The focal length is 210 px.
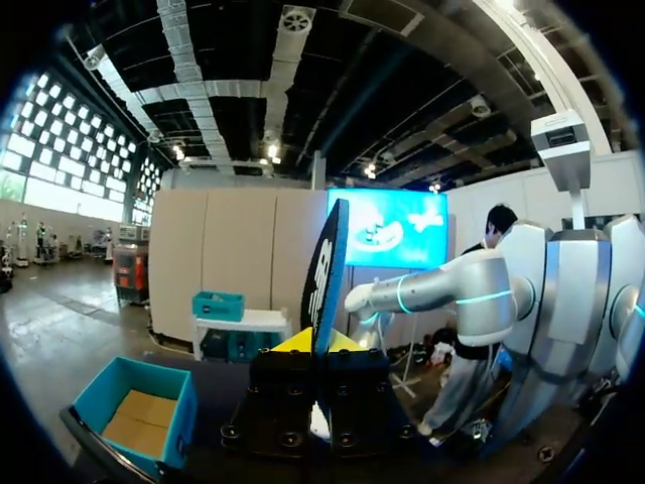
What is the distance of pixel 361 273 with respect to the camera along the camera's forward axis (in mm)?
2104

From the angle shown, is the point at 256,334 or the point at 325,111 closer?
the point at 256,334

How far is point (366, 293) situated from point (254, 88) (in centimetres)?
591.8

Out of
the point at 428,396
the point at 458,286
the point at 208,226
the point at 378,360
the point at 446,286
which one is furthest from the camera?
the point at 208,226

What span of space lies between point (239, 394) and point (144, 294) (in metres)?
3.648

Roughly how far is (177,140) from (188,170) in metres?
1.466

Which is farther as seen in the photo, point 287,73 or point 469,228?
point 287,73

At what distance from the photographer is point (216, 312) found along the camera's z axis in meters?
1.427

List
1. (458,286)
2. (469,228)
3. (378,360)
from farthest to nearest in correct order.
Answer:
(469,228) → (458,286) → (378,360)

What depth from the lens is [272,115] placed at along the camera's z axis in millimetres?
5281

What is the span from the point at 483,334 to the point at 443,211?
1.534 metres

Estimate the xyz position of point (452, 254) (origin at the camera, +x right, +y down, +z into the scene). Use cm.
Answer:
(179.2, 9.9, 251.7)

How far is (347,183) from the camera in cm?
801.8

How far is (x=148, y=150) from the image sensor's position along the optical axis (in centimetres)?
579.0

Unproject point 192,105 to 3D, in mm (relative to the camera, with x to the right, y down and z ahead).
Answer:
(-3848, -4282, 4502)

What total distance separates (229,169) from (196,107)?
3.188 metres

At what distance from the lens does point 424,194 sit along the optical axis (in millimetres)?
1587

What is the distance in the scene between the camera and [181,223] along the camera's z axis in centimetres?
194.5

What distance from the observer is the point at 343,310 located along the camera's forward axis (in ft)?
6.829

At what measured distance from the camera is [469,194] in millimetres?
2559

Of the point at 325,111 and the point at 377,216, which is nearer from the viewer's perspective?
the point at 377,216

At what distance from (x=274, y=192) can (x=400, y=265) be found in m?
1.361

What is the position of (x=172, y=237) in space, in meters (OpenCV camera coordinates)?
(-1.621, -0.108, 1.935)
